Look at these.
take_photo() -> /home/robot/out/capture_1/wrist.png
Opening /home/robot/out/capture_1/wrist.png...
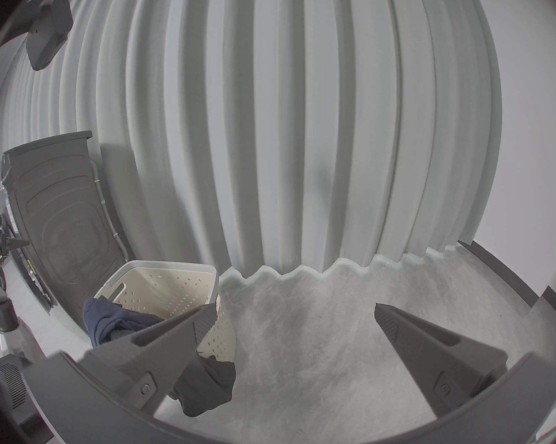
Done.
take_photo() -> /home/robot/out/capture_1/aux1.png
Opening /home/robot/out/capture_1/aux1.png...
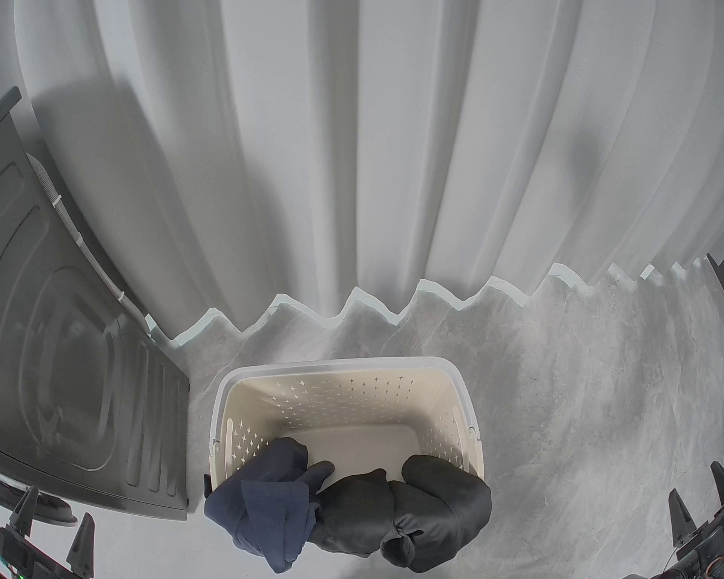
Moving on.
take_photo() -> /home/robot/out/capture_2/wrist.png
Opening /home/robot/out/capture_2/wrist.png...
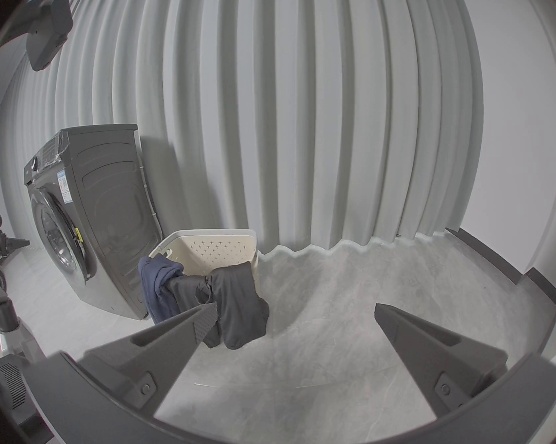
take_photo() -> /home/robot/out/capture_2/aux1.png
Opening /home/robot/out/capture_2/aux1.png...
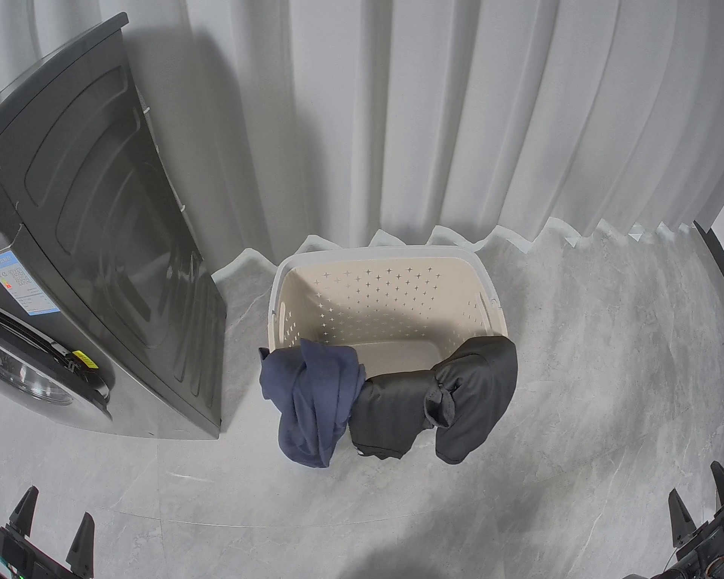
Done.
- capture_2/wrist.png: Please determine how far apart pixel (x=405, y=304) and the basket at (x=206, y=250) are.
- Measured in 3D, the distance from pixel (x=405, y=304) to the basket at (x=206, y=250) is 94.9 cm.
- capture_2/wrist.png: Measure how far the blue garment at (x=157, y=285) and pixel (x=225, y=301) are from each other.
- Taking depth into account, the blue garment at (x=157, y=285) and pixel (x=225, y=301) are 21.1 cm apart.
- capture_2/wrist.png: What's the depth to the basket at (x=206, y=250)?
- The basket at (x=206, y=250) sits 71.4 cm from the camera.
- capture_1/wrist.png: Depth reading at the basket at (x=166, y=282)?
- From where the picture was taken, the basket at (x=166, y=282) is about 51.9 cm away.
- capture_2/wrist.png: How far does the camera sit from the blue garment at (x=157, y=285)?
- Measured from the camera, the blue garment at (x=157, y=285) is 42.6 cm away.
